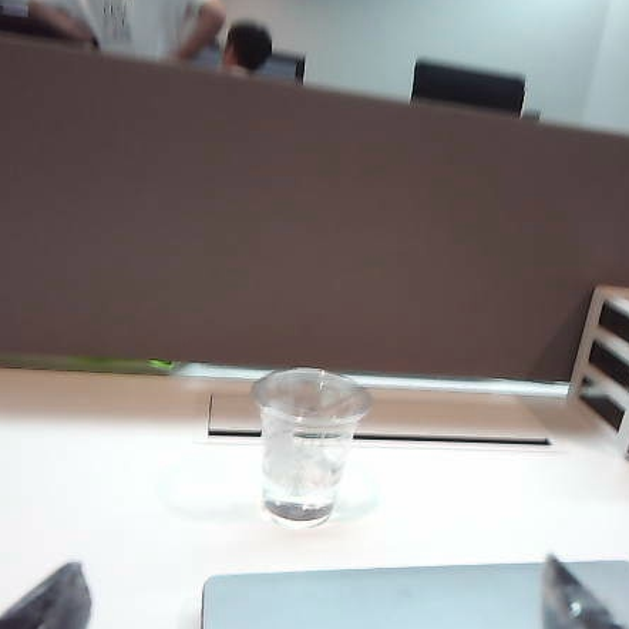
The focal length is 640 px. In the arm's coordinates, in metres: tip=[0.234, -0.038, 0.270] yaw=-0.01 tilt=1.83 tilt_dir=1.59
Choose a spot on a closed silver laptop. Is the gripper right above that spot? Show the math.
Closed silver laptop: at (436, 615)
Spot straight below the gripper: below the image
Offset right in the image ≈ 0.073 m
Offset up in the image ≈ 0.276 m
Image right, in the arm's axes = (cos(yaw), sin(yaw)) = (cos(-0.01), sin(-0.01)) = (1.000, -0.010)
Image up, in the arm's axes = (-sin(yaw), cos(yaw)) = (0.010, 1.000)
Move = offset right * image right + offset up * image up = 0.073 * (1.000, -0.010) + 0.276 * (0.010, 1.000) = (0.076, 0.275) m
New position = tip + move = (0.234, -0.038) + (0.076, 0.275) = (0.310, 0.237) m
Distance to move = sqrt(0.076^2 + 0.275^2) = 0.285 m
Lined up (within 0.02 m)? 0.285 >= 0.02, so no
